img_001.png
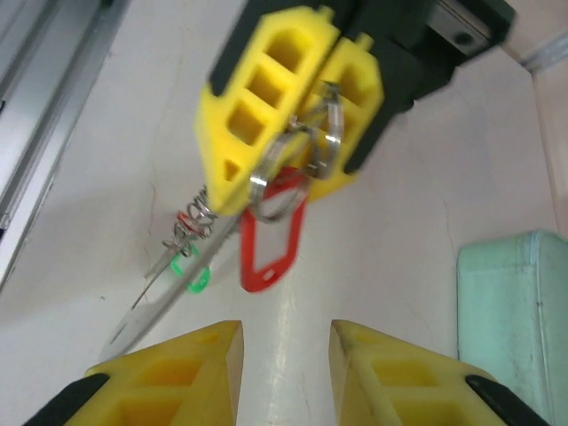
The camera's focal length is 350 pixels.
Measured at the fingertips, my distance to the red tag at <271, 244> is 8.2 inches.
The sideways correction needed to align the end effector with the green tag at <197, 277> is 2.6 inches to the left.
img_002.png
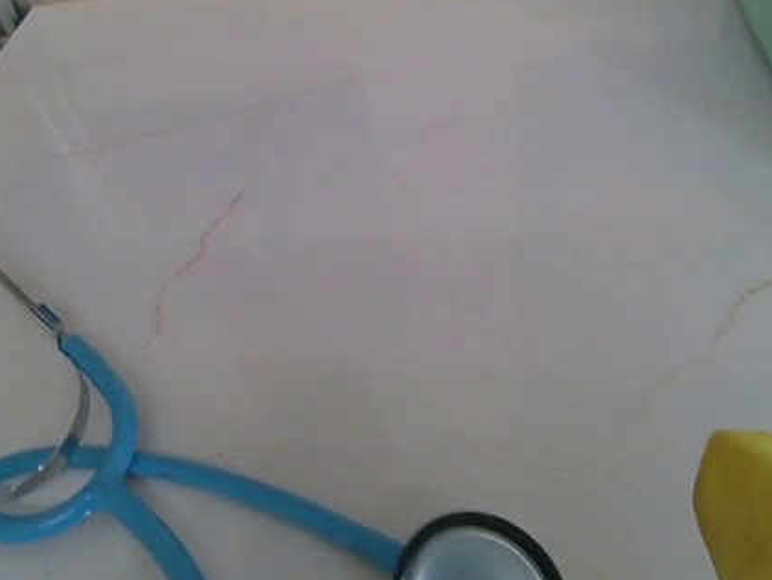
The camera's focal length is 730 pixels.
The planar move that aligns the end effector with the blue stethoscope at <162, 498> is 2.1 inches to the left and 4.6 inches down.
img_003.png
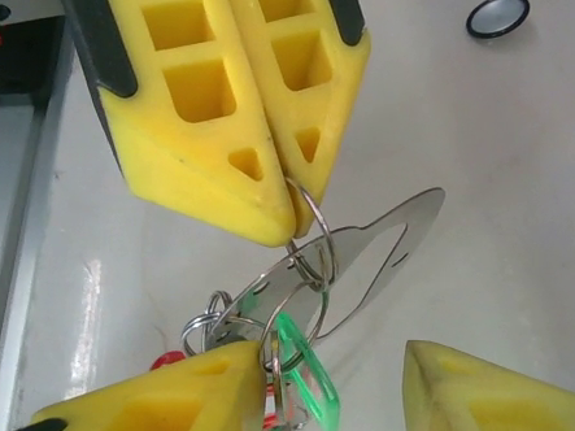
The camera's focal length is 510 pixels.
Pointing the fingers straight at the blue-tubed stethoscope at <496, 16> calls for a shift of 4.7 inches to the right and 0.6 inches up.
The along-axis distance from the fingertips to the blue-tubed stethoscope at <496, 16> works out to 12.7 inches.
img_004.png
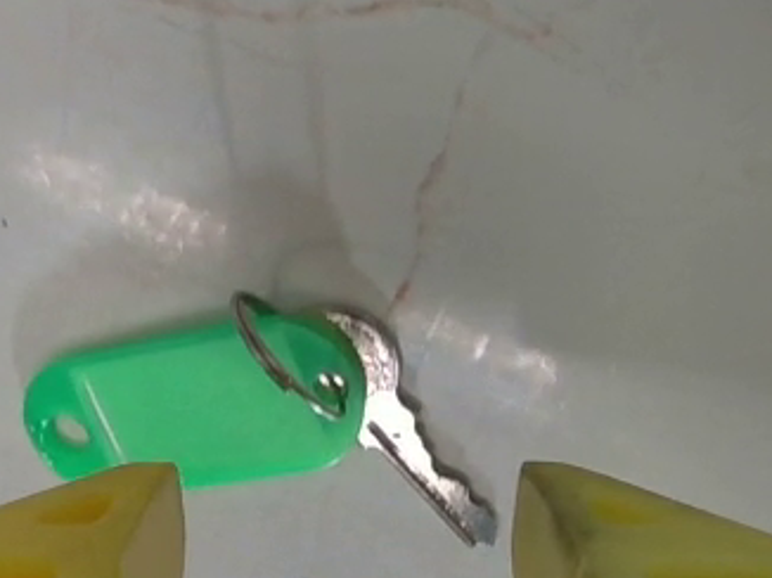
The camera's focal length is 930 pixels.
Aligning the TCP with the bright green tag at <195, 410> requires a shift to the left.
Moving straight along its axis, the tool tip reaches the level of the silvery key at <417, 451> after 0.9 inches.
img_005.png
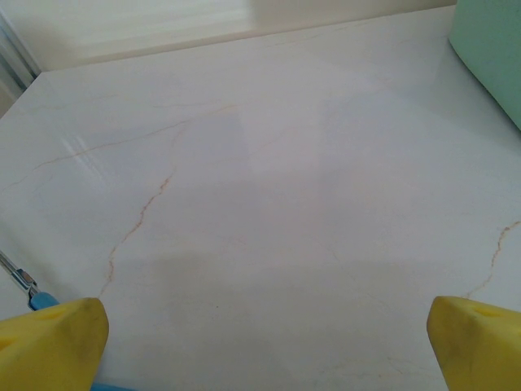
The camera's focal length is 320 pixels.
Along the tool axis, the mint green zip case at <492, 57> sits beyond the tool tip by 7.0 inches.
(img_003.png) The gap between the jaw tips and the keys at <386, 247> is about 7.6 inches.
